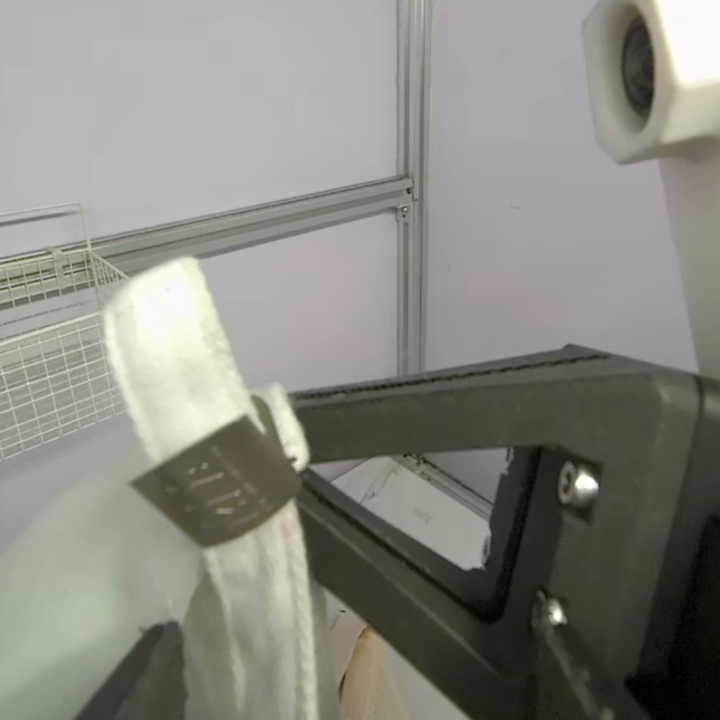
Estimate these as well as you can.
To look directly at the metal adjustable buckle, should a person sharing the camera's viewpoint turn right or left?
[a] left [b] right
[a] left
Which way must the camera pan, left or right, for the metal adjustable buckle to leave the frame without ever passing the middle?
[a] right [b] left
[a] right
